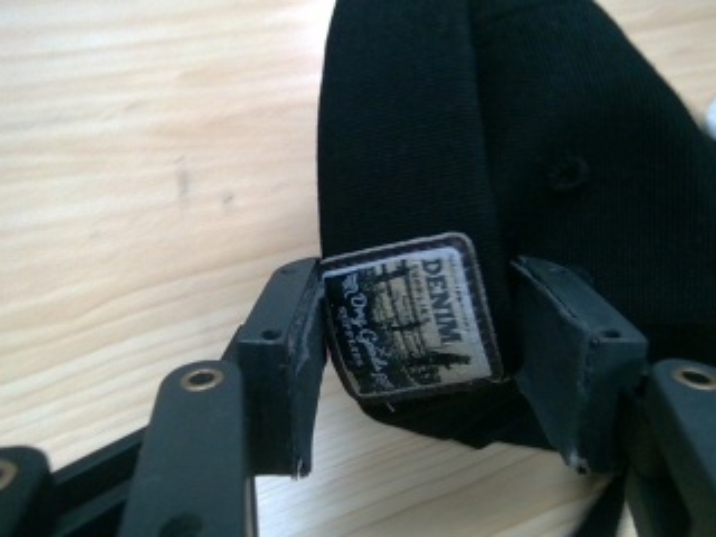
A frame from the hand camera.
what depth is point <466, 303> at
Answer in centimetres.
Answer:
9.2 cm
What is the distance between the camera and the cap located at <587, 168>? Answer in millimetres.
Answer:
101 mm
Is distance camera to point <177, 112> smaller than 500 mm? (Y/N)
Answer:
Y
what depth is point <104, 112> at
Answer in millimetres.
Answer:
285 mm
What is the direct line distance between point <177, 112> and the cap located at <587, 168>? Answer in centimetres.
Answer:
25.3 cm
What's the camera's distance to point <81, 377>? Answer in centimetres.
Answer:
18.9 cm
